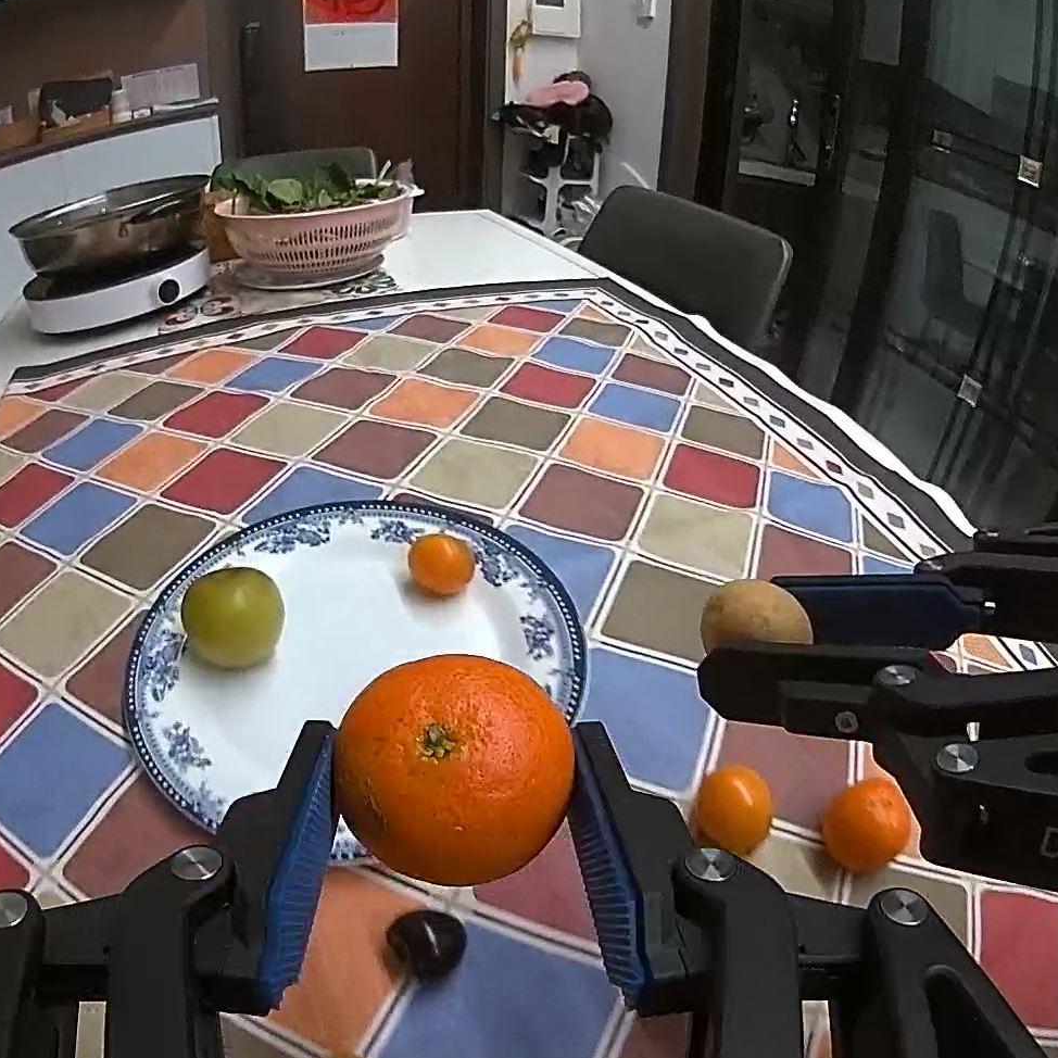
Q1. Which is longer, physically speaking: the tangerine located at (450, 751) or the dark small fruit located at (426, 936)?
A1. The tangerine

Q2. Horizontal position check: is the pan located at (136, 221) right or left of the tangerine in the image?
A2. Left

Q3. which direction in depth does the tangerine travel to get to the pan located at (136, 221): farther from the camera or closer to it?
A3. Farther

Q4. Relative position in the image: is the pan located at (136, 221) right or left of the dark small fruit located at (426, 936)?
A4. Left

